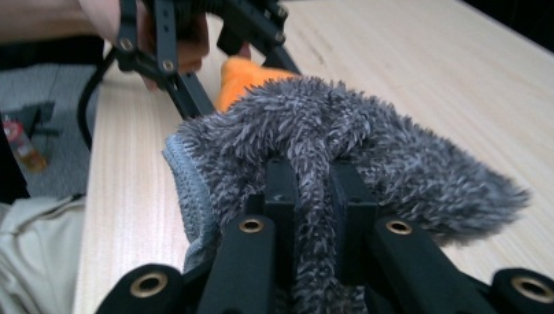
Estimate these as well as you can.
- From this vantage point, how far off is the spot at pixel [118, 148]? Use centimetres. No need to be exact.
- Approximately 27 cm.
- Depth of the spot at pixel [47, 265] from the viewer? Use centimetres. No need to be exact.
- It's about 28 cm away.
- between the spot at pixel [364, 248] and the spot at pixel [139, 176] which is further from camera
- The spot at pixel [139, 176] is further.
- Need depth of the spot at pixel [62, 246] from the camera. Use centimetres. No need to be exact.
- 29 cm from the camera.
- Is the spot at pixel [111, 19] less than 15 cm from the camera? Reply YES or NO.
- NO.
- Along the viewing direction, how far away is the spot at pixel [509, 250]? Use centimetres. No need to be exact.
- Depth: 22 cm.
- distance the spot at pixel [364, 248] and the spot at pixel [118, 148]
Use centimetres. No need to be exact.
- That's roughly 26 cm.
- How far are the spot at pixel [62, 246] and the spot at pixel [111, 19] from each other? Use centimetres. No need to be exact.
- Roughly 22 cm in a straight line.
